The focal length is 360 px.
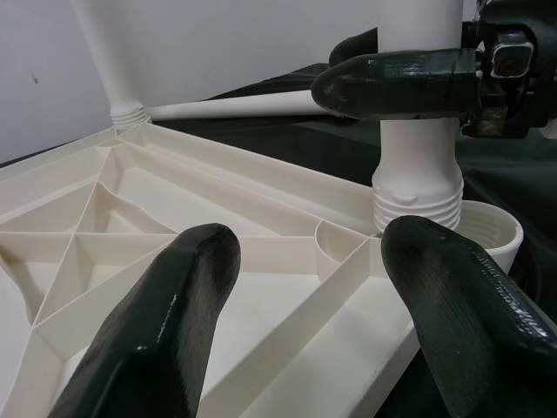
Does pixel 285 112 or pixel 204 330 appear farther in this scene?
pixel 285 112

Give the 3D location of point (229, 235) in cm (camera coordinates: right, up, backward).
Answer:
(-1.5, -0.8, -9.6)

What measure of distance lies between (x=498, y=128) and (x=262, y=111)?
1.335ft

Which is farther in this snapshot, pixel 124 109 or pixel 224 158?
pixel 124 109

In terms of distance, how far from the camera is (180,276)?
0.068m

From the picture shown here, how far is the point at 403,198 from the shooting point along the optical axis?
0.190 meters

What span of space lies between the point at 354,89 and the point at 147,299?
0.119 meters

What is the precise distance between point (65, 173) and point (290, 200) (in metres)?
0.289

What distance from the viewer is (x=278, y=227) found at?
0.883 feet

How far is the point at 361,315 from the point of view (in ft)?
0.608

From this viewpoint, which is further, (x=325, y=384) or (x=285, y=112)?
(x=285, y=112)

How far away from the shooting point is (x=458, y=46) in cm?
14.4

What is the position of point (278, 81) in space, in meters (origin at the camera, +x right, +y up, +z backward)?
(-0.009, 0.263, -0.736)

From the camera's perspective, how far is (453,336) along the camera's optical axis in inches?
2.65

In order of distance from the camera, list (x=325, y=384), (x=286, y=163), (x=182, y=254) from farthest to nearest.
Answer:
(x=286, y=163) → (x=325, y=384) → (x=182, y=254)

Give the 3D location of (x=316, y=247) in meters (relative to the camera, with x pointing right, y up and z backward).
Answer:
(0.020, -0.025, -0.218)

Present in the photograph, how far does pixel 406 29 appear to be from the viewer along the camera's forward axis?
14.2cm

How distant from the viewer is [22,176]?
1.302ft

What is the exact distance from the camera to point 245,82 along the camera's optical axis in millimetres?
735

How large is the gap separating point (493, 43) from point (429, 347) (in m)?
0.114

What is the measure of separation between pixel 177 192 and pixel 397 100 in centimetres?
26.8

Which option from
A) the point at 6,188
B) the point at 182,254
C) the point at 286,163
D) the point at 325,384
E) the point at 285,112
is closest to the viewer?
the point at 182,254

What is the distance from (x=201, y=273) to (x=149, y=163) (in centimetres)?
36.6
